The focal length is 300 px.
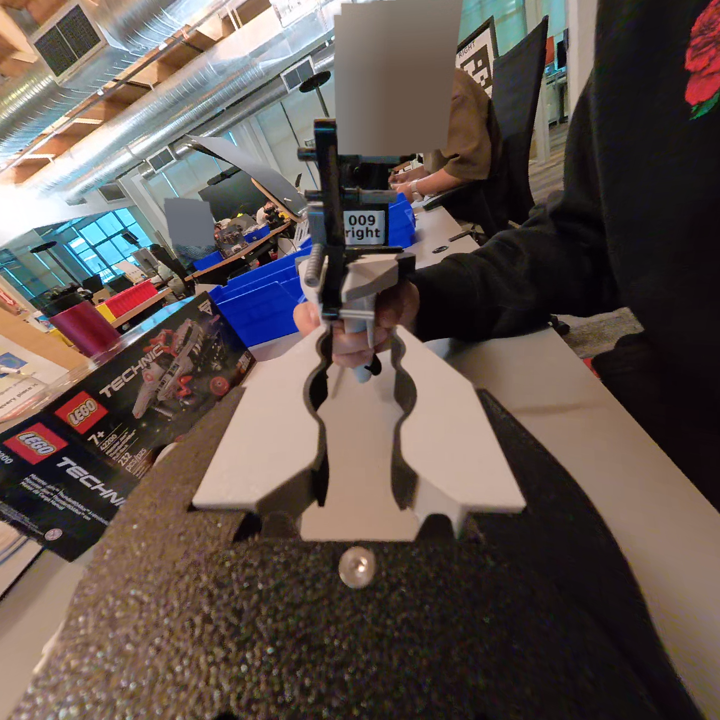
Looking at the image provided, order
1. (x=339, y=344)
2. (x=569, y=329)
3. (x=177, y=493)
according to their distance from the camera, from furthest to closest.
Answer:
(x=569, y=329), (x=339, y=344), (x=177, y=493)

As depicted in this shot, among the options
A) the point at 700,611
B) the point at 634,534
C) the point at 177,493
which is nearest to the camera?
the point at 177,493

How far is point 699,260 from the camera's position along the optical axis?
17.7 centimetres

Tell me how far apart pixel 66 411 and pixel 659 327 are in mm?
484

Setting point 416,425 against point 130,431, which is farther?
point 130,431

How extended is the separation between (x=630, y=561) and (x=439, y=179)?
1088 millimetres

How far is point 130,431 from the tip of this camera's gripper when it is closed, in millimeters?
307

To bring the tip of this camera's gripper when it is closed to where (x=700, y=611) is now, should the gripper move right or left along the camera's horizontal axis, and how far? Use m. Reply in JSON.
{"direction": "right", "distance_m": 0.141}

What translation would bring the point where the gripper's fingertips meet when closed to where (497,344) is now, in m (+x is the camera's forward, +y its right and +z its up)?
(0.160, 0.142, 0.002)

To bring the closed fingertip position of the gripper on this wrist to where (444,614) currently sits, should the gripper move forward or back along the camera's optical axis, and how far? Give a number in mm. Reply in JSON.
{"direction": "back", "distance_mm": 108}

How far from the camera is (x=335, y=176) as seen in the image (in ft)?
0.404

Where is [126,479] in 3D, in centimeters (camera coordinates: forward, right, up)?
(30.7, -23.8, -12.2)

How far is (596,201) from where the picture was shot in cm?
27.2

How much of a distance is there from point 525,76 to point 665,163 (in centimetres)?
109.9

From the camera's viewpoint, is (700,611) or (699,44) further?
(699,44)

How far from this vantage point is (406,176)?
47.89 inches

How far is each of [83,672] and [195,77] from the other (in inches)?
258.04

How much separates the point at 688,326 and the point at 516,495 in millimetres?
219

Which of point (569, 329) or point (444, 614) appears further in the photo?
point (569, 329)

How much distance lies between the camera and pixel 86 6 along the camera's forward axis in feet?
8.144

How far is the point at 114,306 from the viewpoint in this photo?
181.1cm

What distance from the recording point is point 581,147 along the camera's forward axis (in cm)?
26.9

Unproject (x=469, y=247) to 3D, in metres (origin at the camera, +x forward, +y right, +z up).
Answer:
(0.566, 0.205, 0.211)

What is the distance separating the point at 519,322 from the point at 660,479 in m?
0.172

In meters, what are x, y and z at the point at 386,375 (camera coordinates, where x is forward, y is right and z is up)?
(0.346, 0.030, -0.017)

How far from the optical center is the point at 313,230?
0.142 metres

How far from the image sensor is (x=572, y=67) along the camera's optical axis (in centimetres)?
285.2
